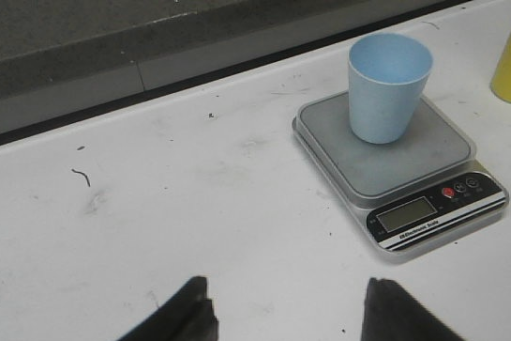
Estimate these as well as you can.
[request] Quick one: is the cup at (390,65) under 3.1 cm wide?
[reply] Nope.
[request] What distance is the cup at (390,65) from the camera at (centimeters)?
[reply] 44.5 cm.
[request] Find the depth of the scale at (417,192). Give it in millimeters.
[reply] 439 mm.
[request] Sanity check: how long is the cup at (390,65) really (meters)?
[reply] 0.100 m.
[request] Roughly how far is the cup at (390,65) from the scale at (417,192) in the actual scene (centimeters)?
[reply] 12.5 cm.
